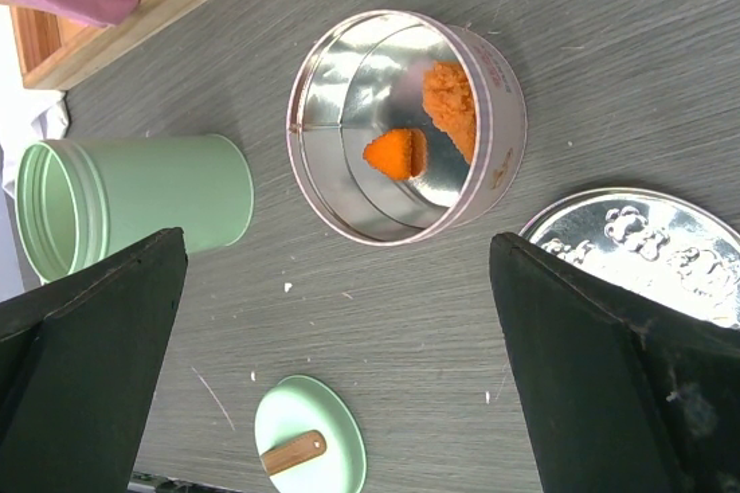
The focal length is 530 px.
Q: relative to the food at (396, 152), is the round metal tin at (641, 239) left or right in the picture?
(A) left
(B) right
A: (B) right
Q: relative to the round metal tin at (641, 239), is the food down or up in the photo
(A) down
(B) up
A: (B) up
